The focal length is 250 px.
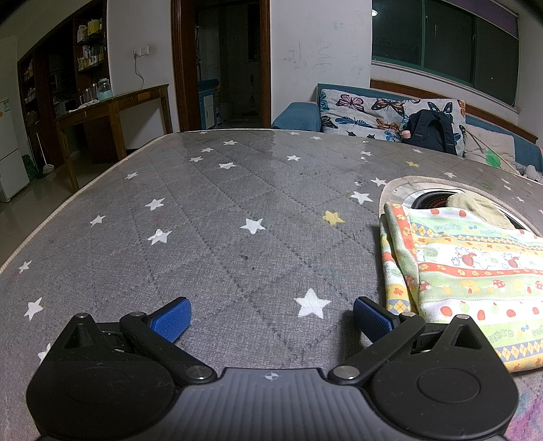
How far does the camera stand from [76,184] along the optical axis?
168.8 cm

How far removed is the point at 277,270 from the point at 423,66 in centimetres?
286.3

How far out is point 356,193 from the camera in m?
0.288

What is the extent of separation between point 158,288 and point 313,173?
0.249 metres

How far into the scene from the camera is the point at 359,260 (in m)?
0.198

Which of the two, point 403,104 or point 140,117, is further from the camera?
point 140,117

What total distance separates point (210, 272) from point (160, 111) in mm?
2488

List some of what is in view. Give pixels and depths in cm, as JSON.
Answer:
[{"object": "grey star-patterned table", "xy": [237, 210], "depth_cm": 25.6}, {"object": "wooden desk", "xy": [112, 108], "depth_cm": 130.2}, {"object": "folded striped garment", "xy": [471, 267], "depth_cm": 16.0}]

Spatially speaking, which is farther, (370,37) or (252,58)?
(252,58)

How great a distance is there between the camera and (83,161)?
8.698 feet

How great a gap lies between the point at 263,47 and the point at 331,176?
1920mm

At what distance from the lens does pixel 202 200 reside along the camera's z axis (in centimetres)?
27.6

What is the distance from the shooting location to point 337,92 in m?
1.547

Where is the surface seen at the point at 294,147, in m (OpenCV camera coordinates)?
(0.038, -0.160, 0.425)

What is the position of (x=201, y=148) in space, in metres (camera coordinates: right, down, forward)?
(-0.135, -0.167, 0.436)

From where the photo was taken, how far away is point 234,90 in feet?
11.371

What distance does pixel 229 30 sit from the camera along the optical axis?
290.0cm

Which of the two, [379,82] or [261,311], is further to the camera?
[379,82]
